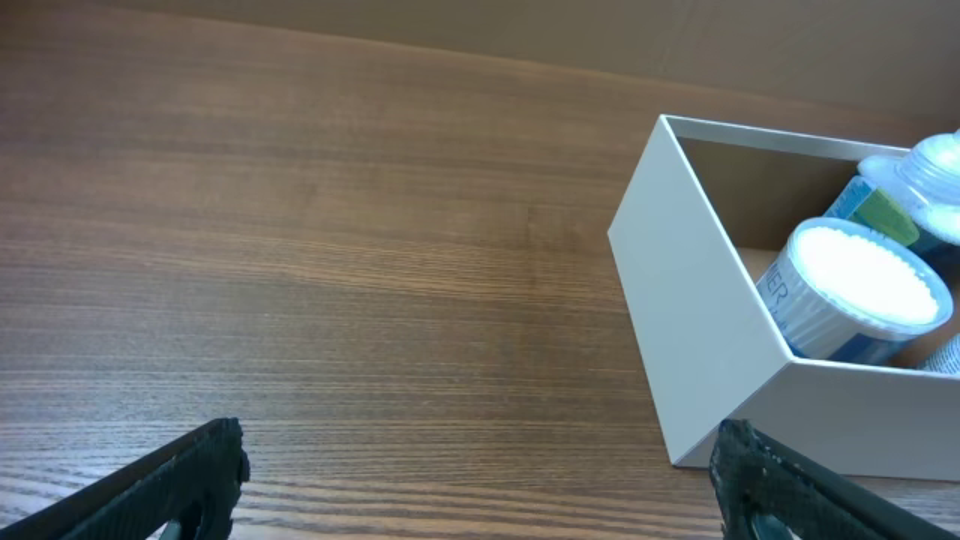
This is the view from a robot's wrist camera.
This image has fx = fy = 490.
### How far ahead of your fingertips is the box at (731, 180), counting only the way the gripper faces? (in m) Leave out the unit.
0.263

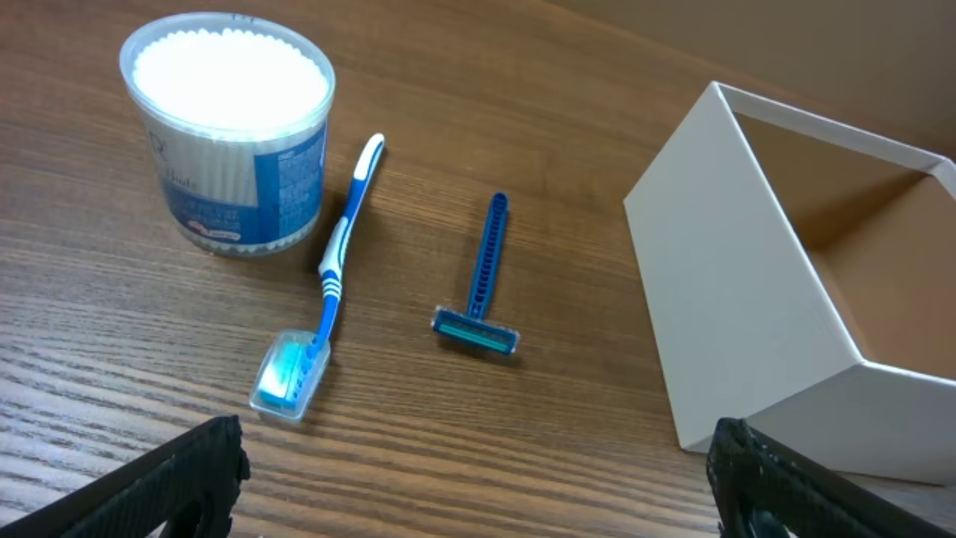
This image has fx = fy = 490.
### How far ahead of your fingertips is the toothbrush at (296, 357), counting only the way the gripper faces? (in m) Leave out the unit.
0.095

